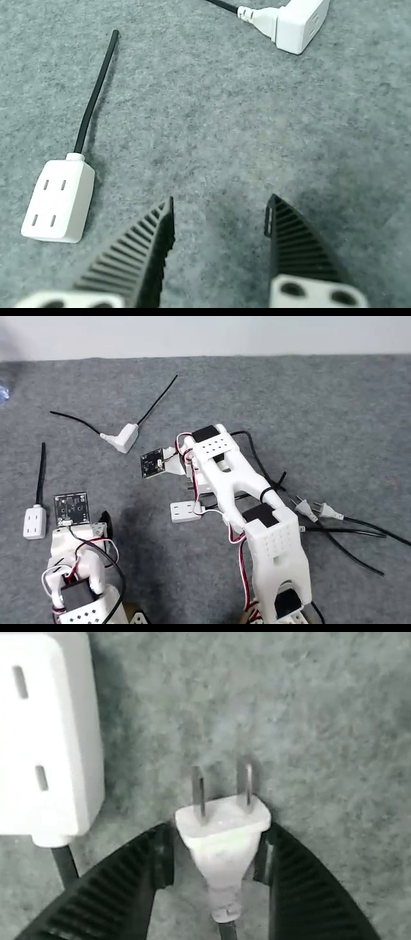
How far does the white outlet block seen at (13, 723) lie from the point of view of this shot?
90 millimeters.
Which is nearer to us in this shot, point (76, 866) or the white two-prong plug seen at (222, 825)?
The white two-prong plug seen at (222, 825).
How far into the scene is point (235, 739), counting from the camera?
114 millimeters.
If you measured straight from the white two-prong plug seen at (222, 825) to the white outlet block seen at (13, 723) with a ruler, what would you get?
57 millimeters.
